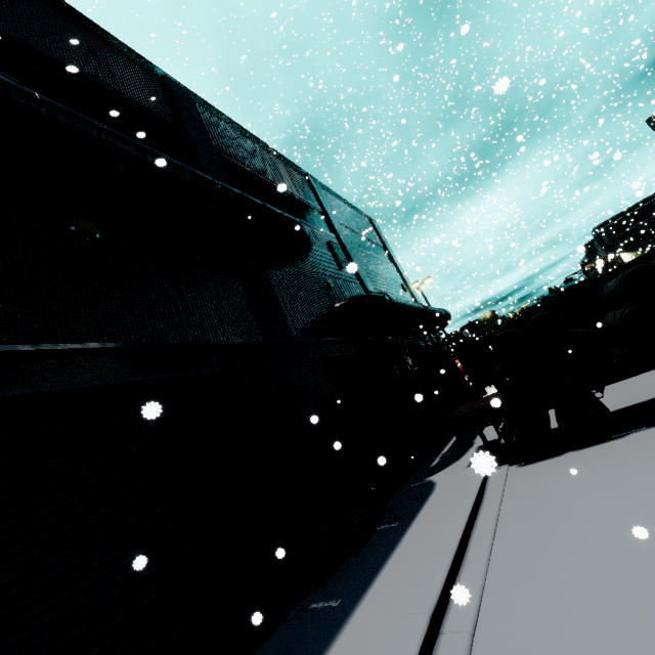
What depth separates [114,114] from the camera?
511cm

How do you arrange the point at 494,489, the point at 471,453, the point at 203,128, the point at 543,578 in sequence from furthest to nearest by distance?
the point at 203,128 > the point at 471,453 > the point at 494,489 > the point at 543,578

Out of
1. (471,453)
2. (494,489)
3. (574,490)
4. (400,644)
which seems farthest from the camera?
(471,453)

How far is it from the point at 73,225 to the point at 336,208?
1541cm

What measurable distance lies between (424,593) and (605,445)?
218 inches

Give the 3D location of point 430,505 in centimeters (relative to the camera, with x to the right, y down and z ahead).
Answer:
(236, 408, 753)

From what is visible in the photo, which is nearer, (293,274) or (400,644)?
(400,644)

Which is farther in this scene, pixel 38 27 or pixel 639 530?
pixel 38 27

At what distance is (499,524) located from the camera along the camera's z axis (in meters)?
5.85

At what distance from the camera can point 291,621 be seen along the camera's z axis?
17.3ft

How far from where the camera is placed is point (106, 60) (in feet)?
29.7

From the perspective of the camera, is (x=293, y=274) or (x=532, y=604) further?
(x=293, y=274)

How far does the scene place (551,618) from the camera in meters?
3.48

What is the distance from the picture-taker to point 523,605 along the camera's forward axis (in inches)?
151

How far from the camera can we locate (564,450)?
7.84m

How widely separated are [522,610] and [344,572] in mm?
3328

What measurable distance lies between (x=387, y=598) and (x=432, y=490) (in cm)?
421

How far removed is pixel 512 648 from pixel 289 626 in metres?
3.38

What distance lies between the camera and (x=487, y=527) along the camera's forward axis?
5.77 meters

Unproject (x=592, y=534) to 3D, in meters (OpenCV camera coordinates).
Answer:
(3.62, 2.84, 4.48)

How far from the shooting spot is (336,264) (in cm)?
1462

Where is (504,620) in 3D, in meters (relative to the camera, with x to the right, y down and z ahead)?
(2.02, 3.35, 3.74)

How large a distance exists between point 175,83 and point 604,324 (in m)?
15.2
